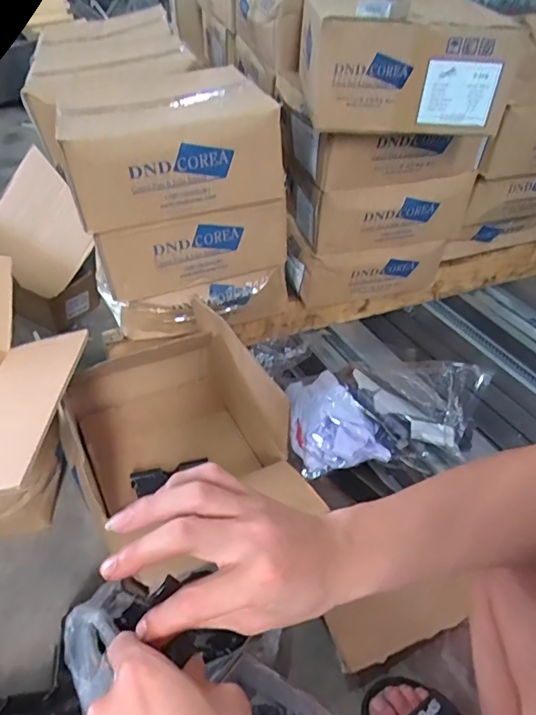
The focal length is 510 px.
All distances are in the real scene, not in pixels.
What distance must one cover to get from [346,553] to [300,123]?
2.399ft

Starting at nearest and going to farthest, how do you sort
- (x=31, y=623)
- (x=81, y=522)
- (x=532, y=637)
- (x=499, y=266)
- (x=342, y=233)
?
(x=532, y=637) → (x=31, y=623) → (x=81, y=522) → (x=342, y=233) → (x=499, y=266)

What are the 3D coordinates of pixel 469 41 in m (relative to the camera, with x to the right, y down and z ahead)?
(0.256, -0.401, 0.651)

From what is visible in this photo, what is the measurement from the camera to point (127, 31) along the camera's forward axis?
1150 millimetres

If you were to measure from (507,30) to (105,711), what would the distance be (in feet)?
2.790

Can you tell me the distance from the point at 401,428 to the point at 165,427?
421mm

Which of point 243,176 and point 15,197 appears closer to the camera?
point 243,176

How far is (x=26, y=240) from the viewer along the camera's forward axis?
116.3cm

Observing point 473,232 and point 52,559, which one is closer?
point 52,559

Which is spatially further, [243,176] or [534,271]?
[534,271]

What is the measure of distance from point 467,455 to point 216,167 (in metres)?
0.608

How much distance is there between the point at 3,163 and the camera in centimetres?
183.1

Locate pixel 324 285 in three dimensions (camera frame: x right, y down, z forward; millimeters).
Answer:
(112, -142, 1016)

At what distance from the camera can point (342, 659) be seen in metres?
0.666

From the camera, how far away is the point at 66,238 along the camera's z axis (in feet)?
3.657

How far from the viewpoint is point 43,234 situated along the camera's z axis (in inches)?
44.83

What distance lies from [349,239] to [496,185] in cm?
32.4

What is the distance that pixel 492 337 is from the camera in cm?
115.9

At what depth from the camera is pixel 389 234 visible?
96.4 centimetres

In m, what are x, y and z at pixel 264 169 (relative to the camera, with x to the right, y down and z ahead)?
(-0.004, -0.276, 0.754)

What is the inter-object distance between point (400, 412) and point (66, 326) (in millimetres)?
777

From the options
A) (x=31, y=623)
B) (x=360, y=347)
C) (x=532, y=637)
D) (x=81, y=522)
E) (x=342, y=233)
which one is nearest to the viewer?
(x=532, y=637)

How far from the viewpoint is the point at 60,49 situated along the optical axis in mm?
1093
